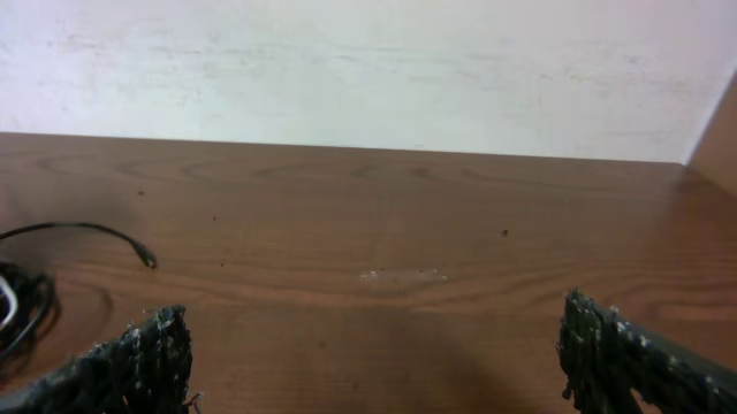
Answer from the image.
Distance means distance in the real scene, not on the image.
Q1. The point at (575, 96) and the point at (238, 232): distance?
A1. ~51.7 centimetres

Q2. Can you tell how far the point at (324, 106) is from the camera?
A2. It's about 56.9 centimetres away.

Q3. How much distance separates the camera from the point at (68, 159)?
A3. 52.8 centimetres from the camera.

